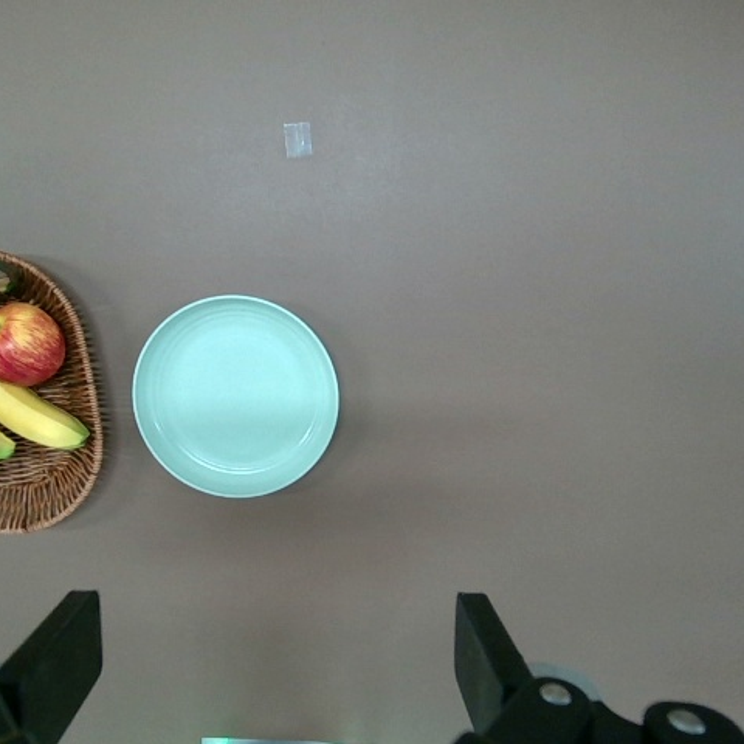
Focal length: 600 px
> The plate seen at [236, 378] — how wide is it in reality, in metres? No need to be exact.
0.20
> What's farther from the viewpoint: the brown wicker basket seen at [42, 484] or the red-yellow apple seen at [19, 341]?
brown wicker basket
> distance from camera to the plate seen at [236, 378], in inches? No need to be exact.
23
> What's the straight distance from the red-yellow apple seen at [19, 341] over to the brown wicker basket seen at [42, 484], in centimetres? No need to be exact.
17
